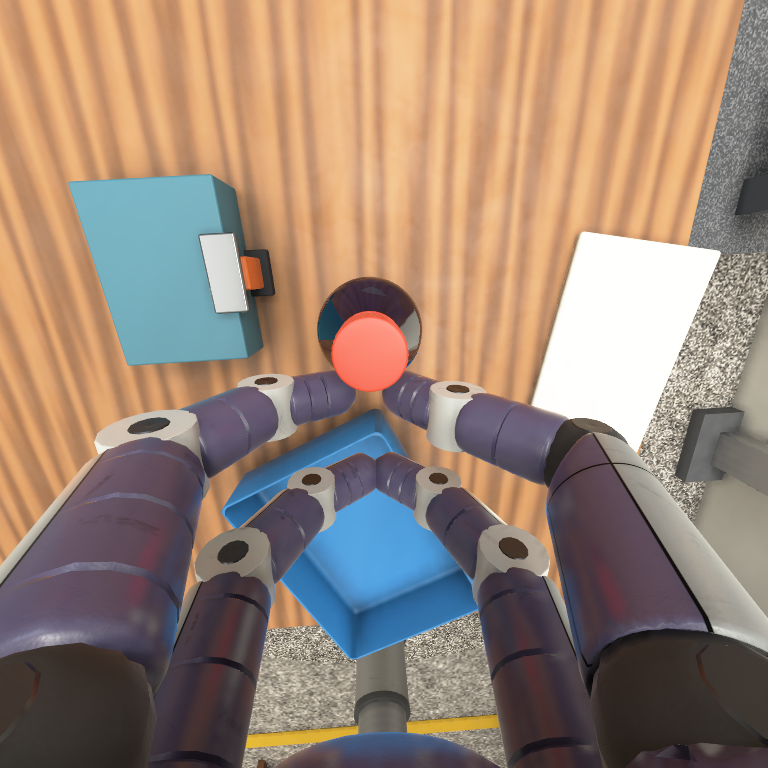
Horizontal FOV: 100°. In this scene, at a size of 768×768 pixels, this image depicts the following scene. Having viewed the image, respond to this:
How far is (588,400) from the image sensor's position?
347 mm

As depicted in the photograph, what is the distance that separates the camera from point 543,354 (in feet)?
1.106

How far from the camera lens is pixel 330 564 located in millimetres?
415

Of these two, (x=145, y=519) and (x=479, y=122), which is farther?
(x=479, y=122)

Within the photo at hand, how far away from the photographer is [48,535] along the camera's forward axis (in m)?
0.063

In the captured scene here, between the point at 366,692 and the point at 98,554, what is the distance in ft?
3.687

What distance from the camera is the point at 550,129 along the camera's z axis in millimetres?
273

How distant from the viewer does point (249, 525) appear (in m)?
0.147

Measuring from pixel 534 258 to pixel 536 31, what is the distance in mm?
167

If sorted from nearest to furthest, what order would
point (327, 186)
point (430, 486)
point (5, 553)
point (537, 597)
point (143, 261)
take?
1. point (537, 597)
2. point (430, 486)
3. point (143, 261)
4. point (327, 186)
5. point (5, 553)

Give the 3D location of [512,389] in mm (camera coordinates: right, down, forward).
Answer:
(139, 6, 349)

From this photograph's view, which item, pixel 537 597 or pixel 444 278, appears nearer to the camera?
pixel 537 597

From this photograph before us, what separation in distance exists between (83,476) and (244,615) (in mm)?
68

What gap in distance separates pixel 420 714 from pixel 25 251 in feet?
8.360

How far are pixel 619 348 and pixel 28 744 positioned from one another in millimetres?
413

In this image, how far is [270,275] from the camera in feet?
0.966

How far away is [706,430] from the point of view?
1.221m

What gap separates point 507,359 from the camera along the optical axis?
0.338 metres

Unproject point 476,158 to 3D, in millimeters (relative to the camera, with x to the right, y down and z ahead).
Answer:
(80, -194, 278)

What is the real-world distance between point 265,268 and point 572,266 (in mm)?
284

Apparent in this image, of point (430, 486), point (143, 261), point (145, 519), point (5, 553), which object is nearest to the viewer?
point (145, 519)

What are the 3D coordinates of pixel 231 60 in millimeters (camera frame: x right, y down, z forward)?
(-118, -251, 250)

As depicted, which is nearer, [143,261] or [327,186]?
[143,261]
